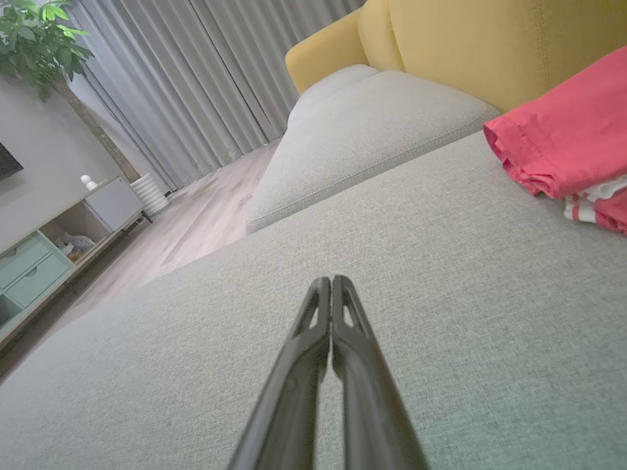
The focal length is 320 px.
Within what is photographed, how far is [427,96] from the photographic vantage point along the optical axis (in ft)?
2.376

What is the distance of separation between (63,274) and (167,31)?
2532 millimetres

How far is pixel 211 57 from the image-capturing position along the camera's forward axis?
3.360m

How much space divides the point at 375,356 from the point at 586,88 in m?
0.298

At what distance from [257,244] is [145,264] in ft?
6.276

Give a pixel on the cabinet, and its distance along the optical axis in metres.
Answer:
(8, 286), 1.774 metres

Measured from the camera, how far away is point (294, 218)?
0.439 m

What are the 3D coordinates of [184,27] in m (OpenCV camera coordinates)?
(-1.236, -1.996, 3.253)

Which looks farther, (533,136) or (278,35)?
(278,35)

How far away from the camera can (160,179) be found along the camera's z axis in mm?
3973

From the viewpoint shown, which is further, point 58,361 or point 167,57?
point 167,57

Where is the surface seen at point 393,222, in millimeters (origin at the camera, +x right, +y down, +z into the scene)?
(74, -12, 294)

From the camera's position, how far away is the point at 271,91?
3.468 meters

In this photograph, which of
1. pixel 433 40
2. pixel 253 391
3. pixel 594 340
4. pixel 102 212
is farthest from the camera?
pixel 102 212

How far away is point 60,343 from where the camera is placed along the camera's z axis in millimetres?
488

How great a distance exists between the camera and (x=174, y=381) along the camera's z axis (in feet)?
0.836

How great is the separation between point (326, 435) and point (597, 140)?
0.838ft

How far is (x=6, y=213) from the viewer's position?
2222 millimetres
